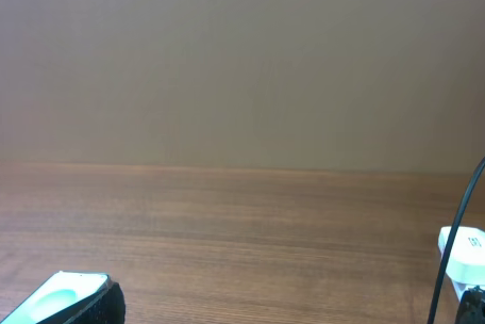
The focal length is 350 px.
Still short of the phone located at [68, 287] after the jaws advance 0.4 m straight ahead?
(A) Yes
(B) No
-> B
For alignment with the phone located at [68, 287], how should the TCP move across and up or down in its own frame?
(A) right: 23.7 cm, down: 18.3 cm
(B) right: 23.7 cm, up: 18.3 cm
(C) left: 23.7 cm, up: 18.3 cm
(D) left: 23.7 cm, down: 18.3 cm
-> D
